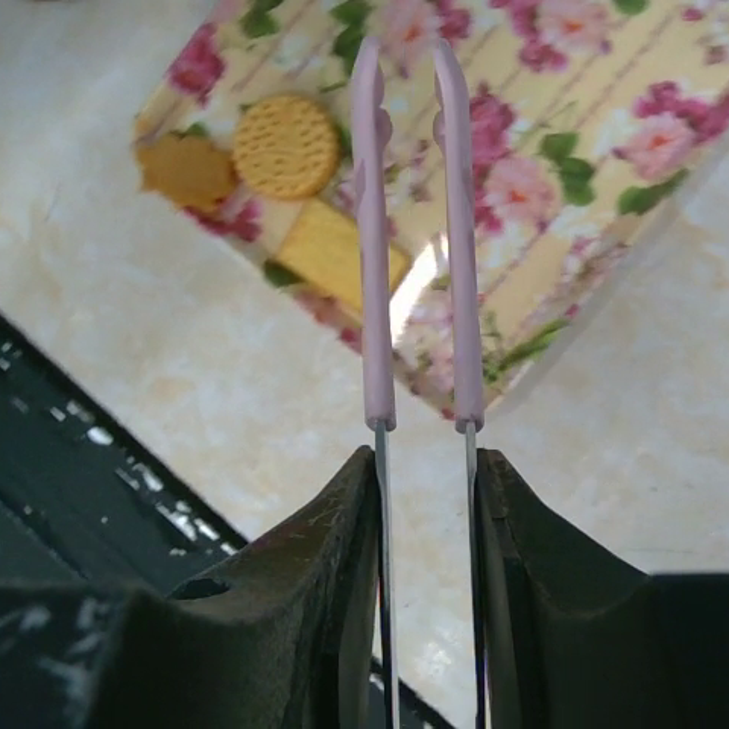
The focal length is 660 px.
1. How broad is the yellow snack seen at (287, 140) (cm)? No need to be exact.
5 cm
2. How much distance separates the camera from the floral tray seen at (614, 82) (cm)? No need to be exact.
30 cm
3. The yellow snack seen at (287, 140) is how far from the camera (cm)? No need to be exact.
30 cm
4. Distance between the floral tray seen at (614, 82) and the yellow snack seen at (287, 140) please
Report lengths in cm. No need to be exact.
15 cm
